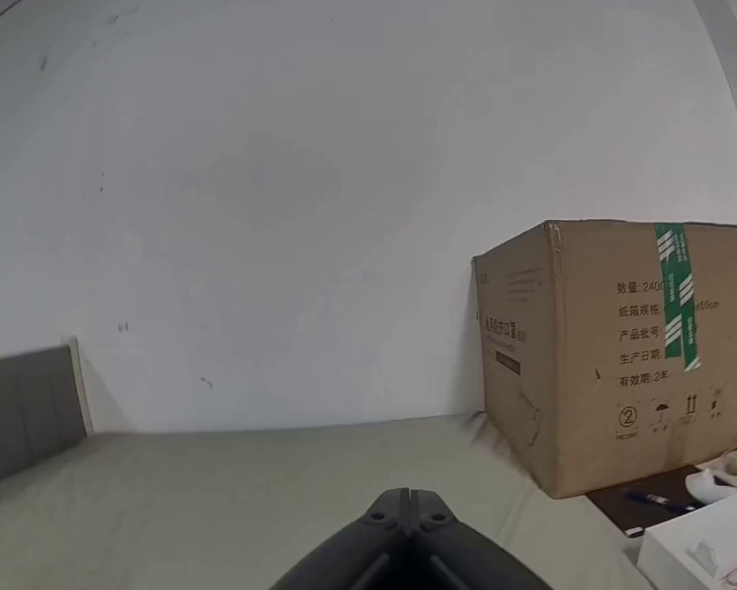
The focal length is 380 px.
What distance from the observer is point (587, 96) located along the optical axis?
46.19 inches

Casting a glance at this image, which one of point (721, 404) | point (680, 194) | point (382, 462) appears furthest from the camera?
point (680, 194)

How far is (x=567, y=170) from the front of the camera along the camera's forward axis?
1176 mm

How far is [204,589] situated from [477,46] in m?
1.669

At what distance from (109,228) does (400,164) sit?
110.1 centimetres

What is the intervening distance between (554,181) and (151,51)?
1.689 meters

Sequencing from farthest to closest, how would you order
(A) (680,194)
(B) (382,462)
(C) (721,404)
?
(A) (680,194) → (B) (382,462) → (C) (721,404)

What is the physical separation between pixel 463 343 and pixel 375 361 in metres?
0.285

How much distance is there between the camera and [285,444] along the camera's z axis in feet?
3.352

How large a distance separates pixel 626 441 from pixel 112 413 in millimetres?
1637

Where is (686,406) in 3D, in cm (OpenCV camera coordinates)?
(61.2, 20.3, 54.4)

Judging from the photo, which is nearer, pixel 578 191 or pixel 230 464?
pixel 230 464

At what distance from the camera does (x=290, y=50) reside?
4.043 ft

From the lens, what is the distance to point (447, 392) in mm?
1186

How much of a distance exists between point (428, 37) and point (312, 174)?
0.677 metres

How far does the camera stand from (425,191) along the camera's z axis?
1.199 meters

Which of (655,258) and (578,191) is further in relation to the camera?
(578,191)

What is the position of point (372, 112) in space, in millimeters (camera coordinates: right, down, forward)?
(5, -617, 1211)

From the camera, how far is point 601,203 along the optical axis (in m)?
1.169

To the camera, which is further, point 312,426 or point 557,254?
point 312,426

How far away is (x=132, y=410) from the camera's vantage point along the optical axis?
1240 mm

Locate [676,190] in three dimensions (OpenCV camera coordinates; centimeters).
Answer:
(119.7, -45.1, 115.6)

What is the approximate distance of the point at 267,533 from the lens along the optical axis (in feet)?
1.834
